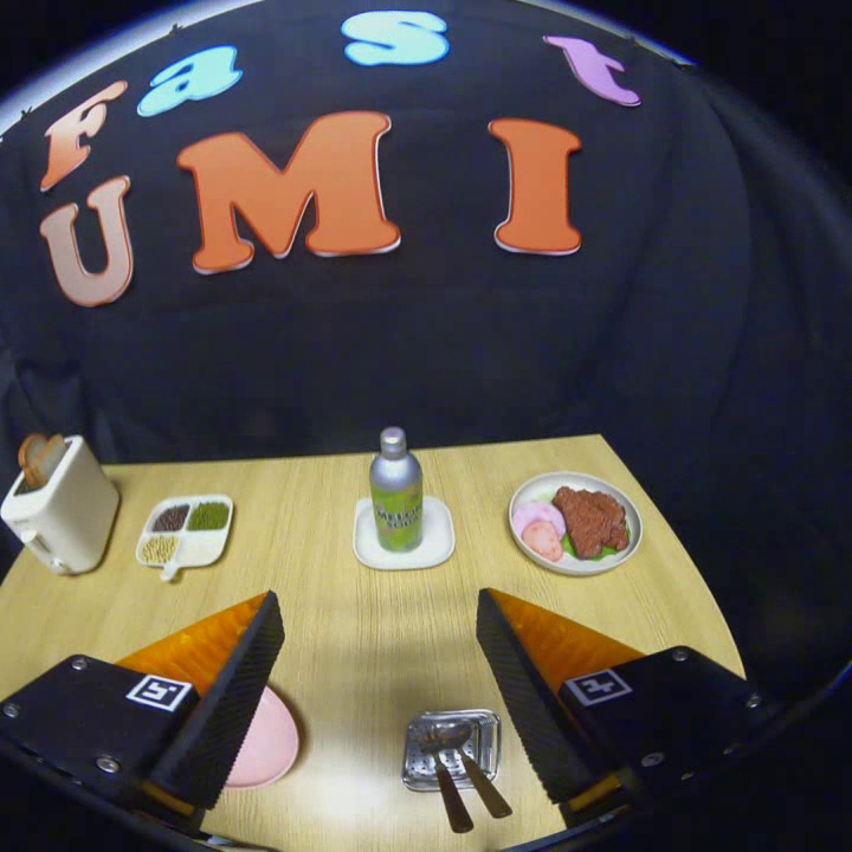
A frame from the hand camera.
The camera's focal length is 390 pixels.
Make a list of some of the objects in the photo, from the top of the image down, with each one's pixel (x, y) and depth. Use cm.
orange letter: [334, 162]; 45.8 cm
green silver bottle: [395, 475]; 41.3 cm
brown cooked meat: [593, 520]; 45.8 cm
white toaster: [68, 522]; 43.2 cm
white divided spice dish: [188, 531]; 53.8 cm

